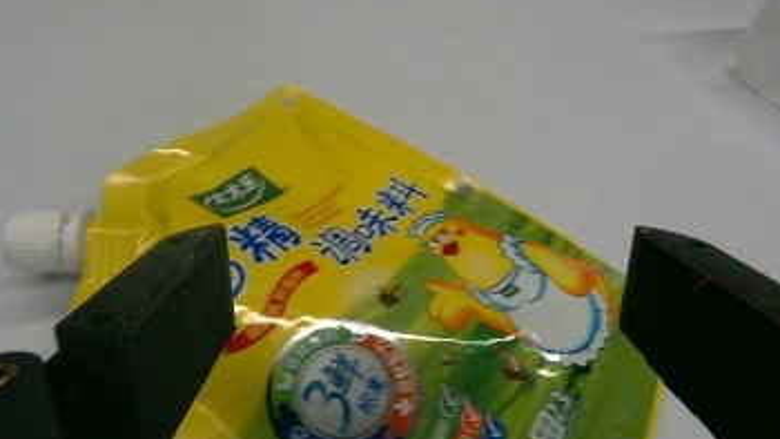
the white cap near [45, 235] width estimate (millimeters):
24
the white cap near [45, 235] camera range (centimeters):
16
